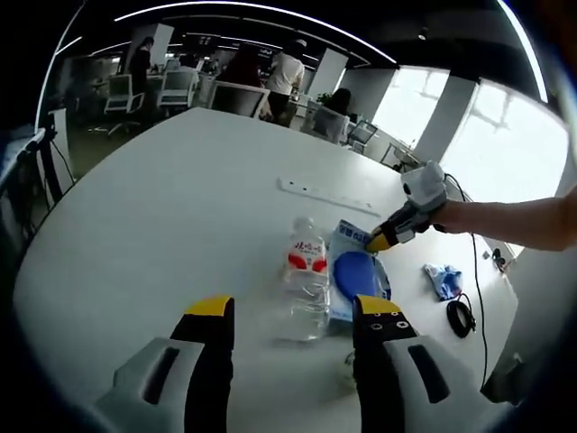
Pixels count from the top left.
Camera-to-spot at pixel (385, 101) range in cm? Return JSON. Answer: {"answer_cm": 350.8}
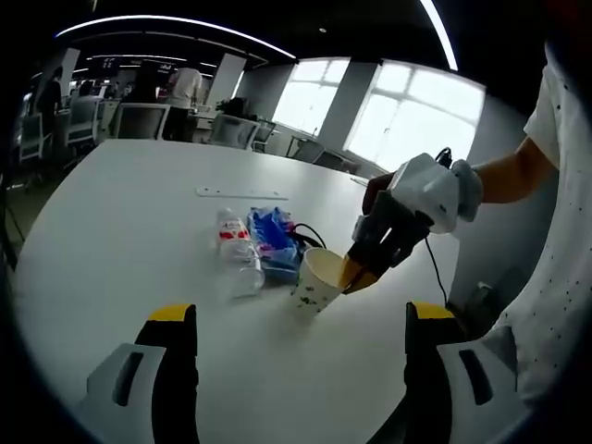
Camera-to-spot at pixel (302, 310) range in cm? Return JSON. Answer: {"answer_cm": 24.7}
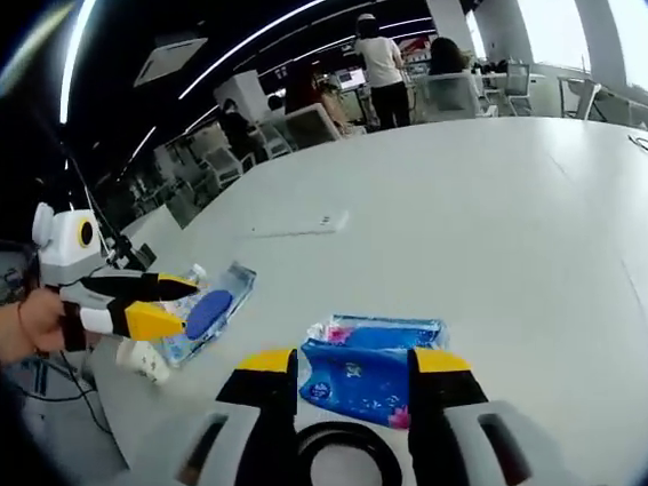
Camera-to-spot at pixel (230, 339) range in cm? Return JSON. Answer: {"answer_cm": 31.3}
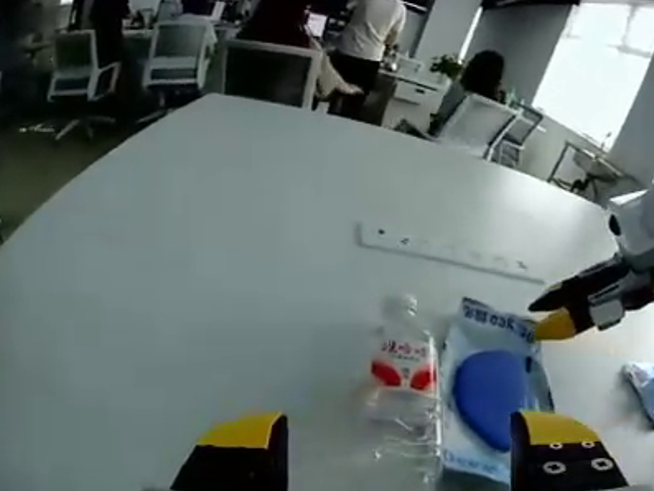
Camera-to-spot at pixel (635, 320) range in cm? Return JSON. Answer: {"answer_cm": 41.5}
